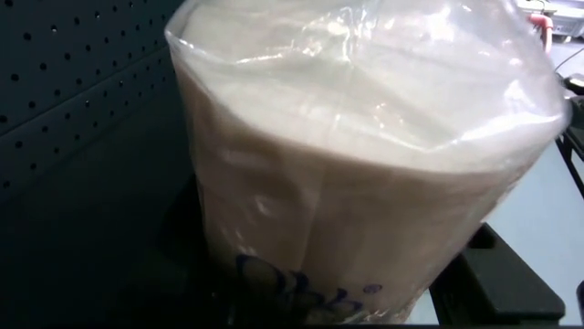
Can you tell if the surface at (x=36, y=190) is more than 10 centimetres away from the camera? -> Yes.
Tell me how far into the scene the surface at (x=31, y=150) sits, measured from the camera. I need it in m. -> 0.263 metres.
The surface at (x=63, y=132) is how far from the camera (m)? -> 0.289 metres.
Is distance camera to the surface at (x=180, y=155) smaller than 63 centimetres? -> Yes.
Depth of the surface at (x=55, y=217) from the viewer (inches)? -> 9.7 inches.
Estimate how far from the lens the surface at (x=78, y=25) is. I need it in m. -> 0.290 metres.
